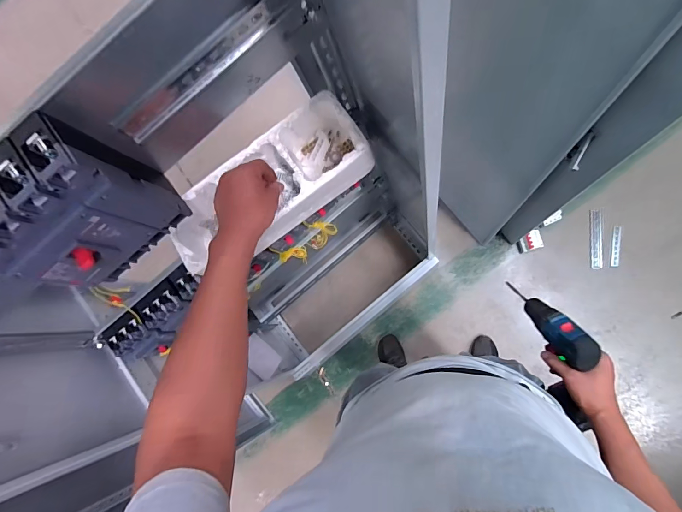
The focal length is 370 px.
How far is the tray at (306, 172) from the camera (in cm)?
60.3
